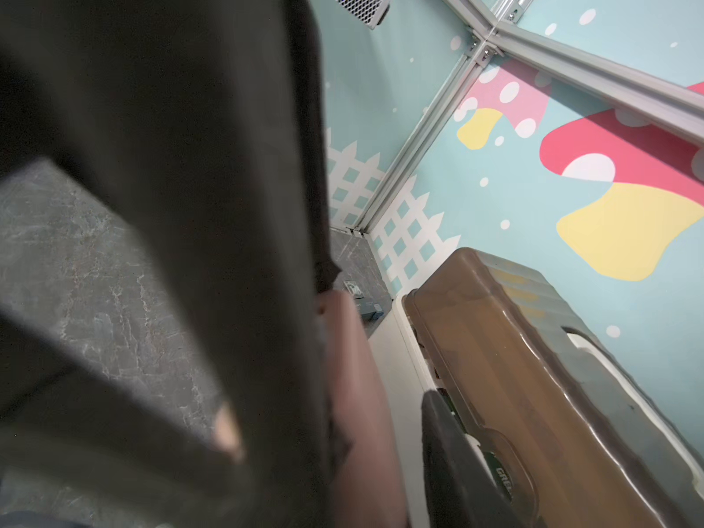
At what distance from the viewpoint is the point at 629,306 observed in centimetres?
31.6

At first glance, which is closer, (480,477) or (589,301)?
(480,477)

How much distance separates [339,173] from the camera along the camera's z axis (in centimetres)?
62.1

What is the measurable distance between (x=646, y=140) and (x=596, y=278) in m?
0.155

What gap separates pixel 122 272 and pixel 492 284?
1.254 feet

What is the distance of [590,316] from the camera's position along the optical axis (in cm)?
34.2

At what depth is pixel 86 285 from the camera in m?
0.304

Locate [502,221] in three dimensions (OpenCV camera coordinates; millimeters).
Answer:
(232, -61, 450)

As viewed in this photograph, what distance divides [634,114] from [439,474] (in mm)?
463

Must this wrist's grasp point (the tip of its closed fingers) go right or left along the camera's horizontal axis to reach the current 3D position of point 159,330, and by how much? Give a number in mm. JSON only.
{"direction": "left", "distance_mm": 202}

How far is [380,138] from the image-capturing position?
0.594 m

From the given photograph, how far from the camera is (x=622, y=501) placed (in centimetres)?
16.4

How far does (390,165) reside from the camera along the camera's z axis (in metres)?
0.643

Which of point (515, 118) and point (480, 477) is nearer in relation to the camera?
point (480, 477)

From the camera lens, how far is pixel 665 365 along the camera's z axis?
0.938ft

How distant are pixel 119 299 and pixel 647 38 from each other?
25.90 inches

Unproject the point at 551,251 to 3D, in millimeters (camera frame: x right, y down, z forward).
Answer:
(265, -16, 387)

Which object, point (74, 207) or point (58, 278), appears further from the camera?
point (74, 207)

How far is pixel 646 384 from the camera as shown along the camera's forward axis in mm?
294

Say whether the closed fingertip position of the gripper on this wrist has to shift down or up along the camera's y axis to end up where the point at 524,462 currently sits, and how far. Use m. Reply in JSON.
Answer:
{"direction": "down", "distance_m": 0.076}

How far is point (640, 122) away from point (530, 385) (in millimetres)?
339

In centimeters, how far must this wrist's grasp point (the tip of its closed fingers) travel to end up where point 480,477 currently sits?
4.1

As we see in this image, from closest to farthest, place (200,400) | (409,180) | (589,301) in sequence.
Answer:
1. (200,400)
2. (589,301)
3. (409,180)

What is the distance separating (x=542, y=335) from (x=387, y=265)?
43.1 centimetres

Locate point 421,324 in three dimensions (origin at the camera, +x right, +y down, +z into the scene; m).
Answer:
(0.068, 0.054, 0.291)

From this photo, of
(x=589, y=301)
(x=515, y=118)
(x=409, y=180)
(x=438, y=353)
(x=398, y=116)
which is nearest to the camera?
(x=438, y=353)

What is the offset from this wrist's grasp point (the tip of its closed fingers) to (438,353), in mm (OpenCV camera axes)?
(77, 27, 171)
